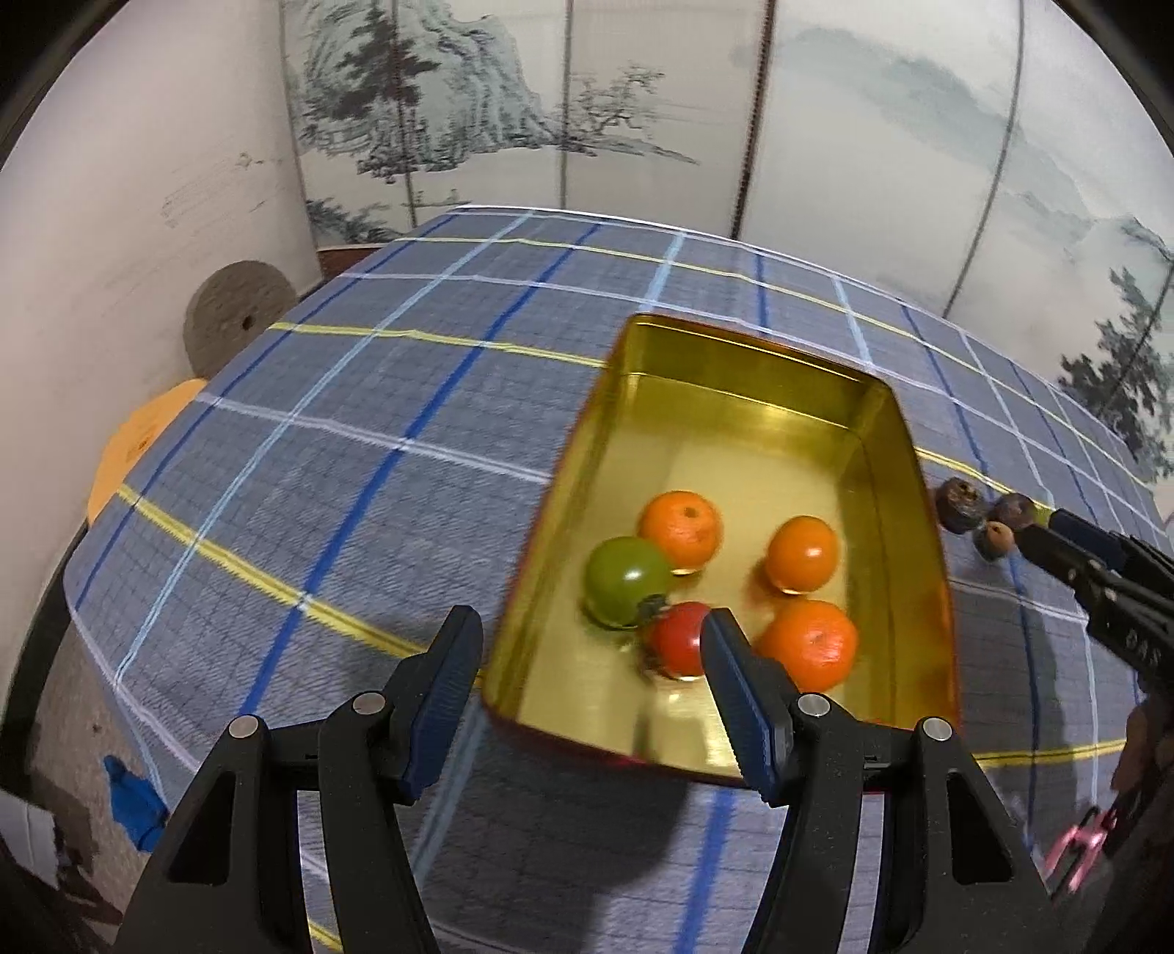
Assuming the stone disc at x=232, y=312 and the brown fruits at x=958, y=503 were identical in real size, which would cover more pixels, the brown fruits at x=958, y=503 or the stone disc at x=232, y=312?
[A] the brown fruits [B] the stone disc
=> [A] the brown fruits
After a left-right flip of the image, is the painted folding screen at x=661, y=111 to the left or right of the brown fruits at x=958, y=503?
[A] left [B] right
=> [B] right
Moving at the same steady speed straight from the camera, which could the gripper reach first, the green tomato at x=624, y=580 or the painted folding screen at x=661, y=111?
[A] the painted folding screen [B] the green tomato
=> [B] the green tomato
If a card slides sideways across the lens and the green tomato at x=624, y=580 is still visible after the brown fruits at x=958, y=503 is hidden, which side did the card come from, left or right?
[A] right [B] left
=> [A] right
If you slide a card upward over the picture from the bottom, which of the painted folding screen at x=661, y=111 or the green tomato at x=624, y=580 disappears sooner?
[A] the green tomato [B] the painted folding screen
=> [A] the green tomato
